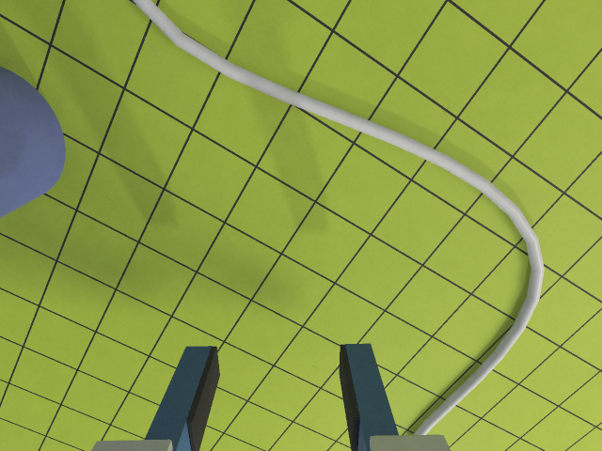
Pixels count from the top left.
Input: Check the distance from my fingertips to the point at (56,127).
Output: About 123 millimeters
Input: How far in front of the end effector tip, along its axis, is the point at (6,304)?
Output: About 32 millimeters
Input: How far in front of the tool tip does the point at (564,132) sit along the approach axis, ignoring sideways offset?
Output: About 24 millimeters
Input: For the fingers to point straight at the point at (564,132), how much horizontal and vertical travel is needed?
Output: 109 millimeters to the right, 84 millimeters up
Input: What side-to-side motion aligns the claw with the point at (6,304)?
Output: 130 millimeters to the left
